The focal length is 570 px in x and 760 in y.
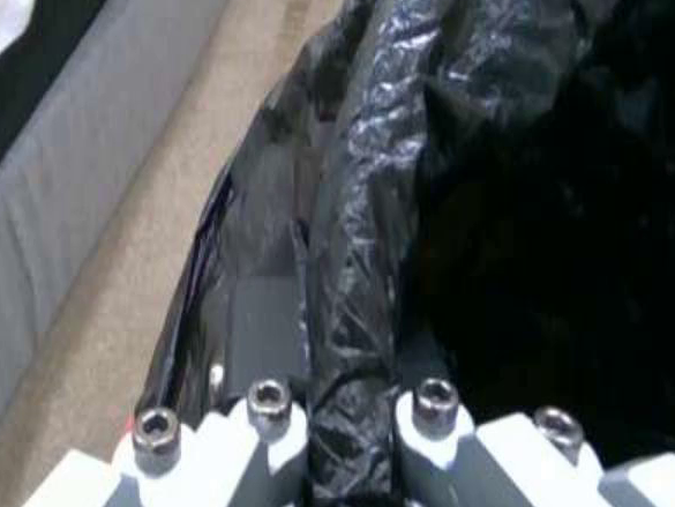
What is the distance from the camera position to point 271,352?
10.4 centimetres

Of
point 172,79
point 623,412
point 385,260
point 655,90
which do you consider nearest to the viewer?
point 385,260

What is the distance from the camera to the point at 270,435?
92 millimetres

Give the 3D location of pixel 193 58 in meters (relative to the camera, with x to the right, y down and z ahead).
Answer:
(-0.243, -0.247, 0.935)

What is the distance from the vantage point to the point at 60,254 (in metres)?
0.589

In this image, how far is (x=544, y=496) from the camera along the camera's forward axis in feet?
0.254

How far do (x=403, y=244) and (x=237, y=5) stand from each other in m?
1.082

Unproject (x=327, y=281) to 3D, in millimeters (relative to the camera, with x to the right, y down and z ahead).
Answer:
(-2, 4, 111)

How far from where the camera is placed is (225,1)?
1.090 meters

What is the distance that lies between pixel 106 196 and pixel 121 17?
0.167m

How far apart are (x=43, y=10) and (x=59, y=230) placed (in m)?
0.172

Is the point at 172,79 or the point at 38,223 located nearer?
the point at 38,223

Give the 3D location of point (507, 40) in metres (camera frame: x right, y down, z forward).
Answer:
(0.041, -0.039, 0.146)

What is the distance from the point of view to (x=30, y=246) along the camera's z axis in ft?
1.741

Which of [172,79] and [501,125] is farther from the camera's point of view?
[172,79]

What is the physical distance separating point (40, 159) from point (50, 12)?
0.112m

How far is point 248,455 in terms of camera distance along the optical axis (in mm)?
83

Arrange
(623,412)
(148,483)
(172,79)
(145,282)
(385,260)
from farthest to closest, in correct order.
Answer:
(172,79) → (145,282) → (623,412) → (385,260) → (148,483)

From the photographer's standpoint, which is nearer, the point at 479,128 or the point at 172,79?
the point at 479,128

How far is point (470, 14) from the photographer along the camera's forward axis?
146mm

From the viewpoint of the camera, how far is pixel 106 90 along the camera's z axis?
2.138 ft

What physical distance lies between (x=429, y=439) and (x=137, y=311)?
1.937 feet

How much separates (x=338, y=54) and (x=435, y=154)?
0.035 m
